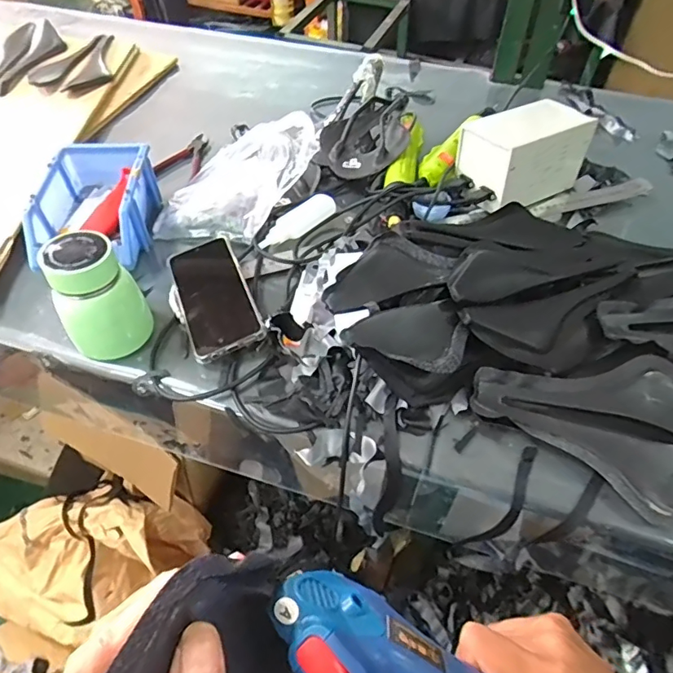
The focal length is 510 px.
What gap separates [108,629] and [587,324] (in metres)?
0.521

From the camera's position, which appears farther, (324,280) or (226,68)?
(226,68)

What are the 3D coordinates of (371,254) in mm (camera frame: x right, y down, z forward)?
(36, -84, 525)

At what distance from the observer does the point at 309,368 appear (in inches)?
20.72

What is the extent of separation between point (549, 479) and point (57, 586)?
97.7cm

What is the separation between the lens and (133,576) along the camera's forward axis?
40.91 inches

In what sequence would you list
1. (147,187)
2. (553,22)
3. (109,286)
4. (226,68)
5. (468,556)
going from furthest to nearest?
(226,68), (553,22), (147,187), (468,556), (109,286)

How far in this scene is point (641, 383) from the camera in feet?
1.648

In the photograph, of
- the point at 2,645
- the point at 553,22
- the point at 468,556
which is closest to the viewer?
the point at 468,556

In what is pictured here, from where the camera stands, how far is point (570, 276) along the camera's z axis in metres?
0.575

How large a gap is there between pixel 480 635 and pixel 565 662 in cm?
4.0

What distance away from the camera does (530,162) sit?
2.077 ft

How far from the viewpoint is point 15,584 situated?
40.81 inches

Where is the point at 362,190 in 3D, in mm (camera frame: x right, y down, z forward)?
(36, -204, 716)

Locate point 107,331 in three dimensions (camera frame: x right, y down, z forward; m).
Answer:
(-0.238, -0.006, 0.533)

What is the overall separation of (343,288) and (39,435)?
3.530 feet

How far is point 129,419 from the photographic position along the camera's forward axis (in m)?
0.862

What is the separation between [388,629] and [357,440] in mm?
276

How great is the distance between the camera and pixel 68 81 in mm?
867

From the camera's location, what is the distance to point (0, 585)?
1.068 metres

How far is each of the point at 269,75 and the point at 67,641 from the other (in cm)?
117.0

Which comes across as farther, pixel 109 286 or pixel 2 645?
pixel 2 645

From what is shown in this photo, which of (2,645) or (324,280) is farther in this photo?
(2,645)
